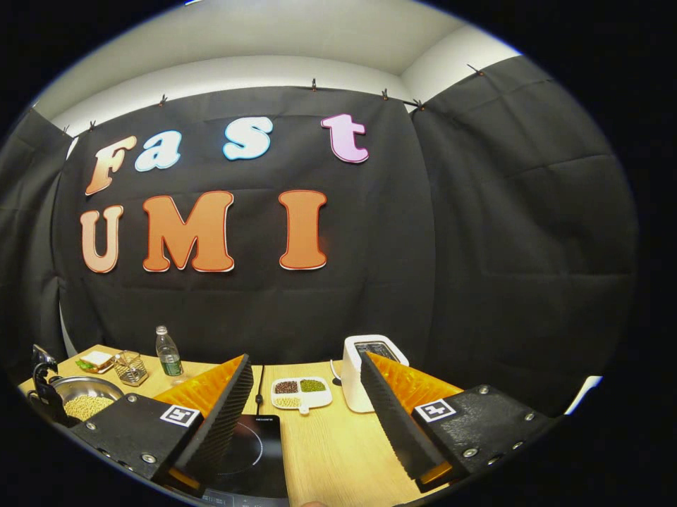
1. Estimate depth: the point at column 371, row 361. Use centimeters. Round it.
13 cm, roughly.
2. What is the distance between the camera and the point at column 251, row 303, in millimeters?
It's 716 mm away.
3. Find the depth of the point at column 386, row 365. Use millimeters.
I'd say 124 mm.
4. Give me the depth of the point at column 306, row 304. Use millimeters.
Estimated at 764 mm.
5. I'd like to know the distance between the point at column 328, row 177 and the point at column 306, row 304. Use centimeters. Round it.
About 53 cm apart.
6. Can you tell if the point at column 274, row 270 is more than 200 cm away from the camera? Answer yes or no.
No.
